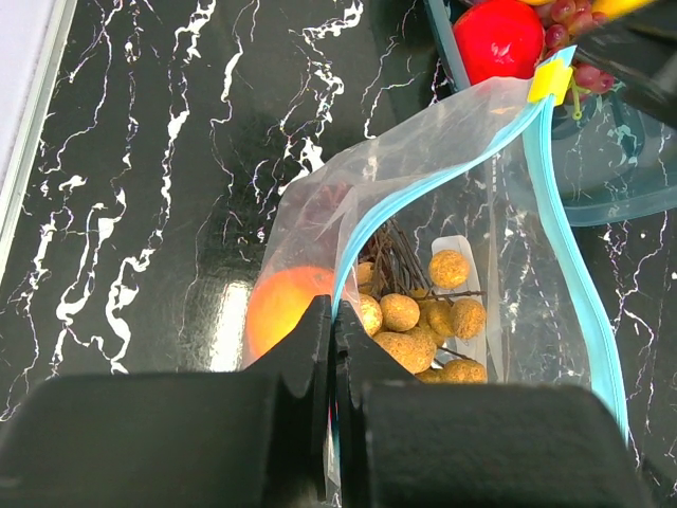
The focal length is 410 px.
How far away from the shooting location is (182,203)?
362mm

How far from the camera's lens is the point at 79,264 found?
0.351 metres

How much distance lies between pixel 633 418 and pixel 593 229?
17.9cm

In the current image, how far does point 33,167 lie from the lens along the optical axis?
0.354m

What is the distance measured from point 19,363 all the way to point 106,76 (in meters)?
0.259

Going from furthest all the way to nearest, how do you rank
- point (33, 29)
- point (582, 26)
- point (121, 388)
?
point (33, 29), point (582, 26), point (121, 388)

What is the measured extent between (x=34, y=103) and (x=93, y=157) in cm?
7.0

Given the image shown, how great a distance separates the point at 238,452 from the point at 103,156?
1.311 feet

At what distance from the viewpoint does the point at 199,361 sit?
35.3 centimetres

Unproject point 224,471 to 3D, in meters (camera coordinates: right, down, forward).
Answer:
(-0.008, 0.015, 0.029)

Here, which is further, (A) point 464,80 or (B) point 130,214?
(B) point 130,214

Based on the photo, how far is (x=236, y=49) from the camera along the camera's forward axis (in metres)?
0.377

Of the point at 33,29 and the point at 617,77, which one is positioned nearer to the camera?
the point at 617,77

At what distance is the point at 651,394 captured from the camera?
38.1cm

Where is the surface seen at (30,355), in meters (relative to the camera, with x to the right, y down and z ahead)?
(-0.260, 0.081, 0.342)

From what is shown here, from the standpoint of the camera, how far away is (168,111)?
0.368 metres

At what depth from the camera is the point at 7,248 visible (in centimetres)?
34.8
